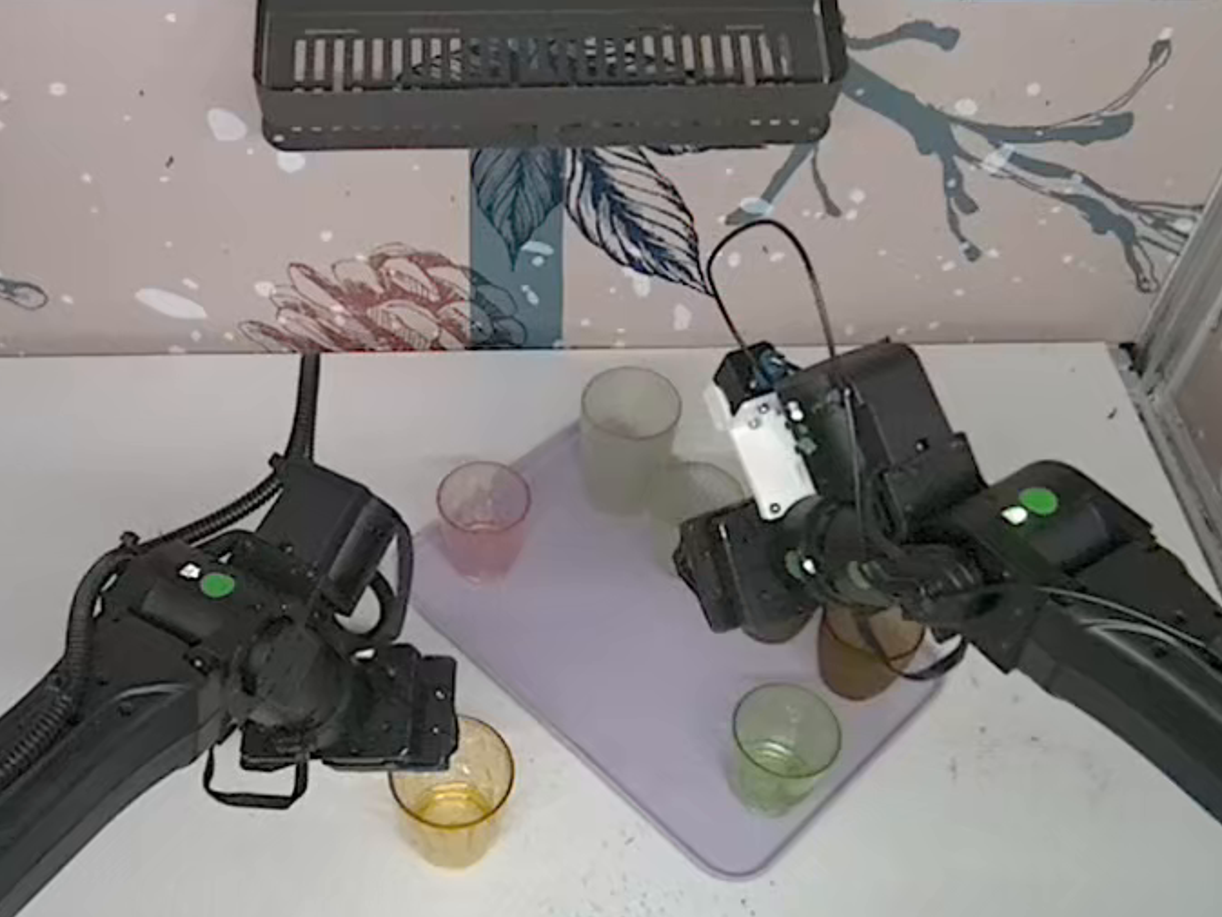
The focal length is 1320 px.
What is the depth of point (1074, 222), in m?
1.159
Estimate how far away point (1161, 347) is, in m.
1.230
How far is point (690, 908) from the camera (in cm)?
90.1
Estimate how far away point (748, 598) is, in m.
0.712
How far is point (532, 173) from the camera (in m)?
1.128
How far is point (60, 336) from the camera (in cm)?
124.7
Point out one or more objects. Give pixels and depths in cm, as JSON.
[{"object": "pale green tall glass", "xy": [625, 407], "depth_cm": 105.8}, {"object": "bright green glass", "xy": [785, 741], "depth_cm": 95.8}]
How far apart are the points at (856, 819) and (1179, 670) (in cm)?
46.8
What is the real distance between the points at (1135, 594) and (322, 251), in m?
0.803
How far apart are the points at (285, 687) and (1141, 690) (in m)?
0.361
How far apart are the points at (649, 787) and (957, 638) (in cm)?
42.8
